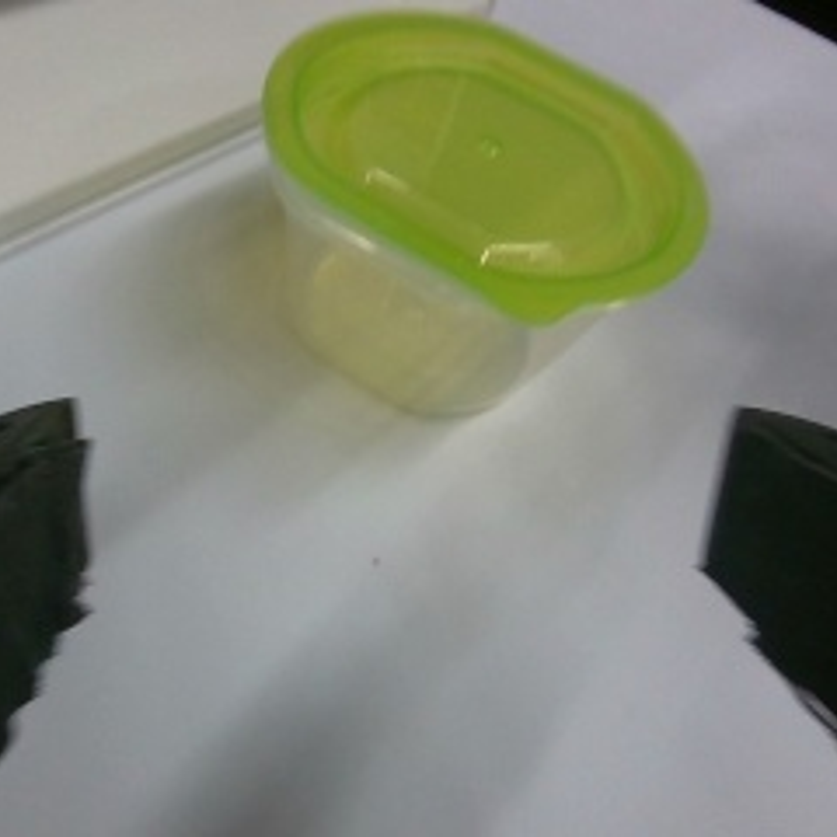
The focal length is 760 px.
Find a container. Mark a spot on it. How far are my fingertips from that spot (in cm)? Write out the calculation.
Where the fingertips would meet: pixel (392, 469), depth ≈ 11.4 cm
Container: pixel (489, 183), depth ≈ 18.0 cm
Forward = object depth - fingertip depth = 18.0 - 11.4 = 6.6 cm
Right of the fingertips ≈ 2.9 cm
Down from the fingertips ≈ -6.4 cm
Distance = sqrt(forward^2 + right^2 + down^2) = sqrt(6.6^2 + 2.9^2 + (-6.4)^2) = 9.6 cm
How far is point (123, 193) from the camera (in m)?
0.224
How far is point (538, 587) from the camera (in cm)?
18.0
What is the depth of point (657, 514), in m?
0.201
